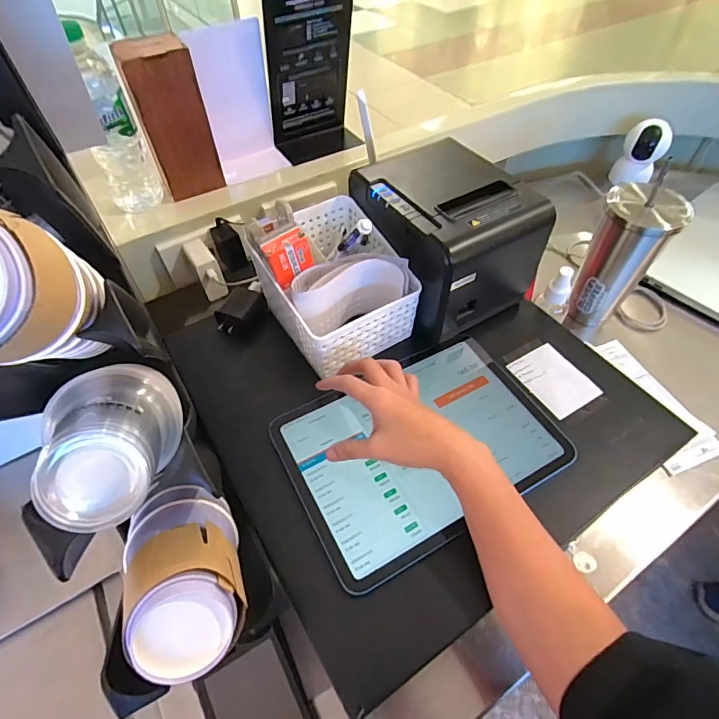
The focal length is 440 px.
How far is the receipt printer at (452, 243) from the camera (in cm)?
50.0
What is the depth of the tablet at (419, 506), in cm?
42.2
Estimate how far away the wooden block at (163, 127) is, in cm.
55.2
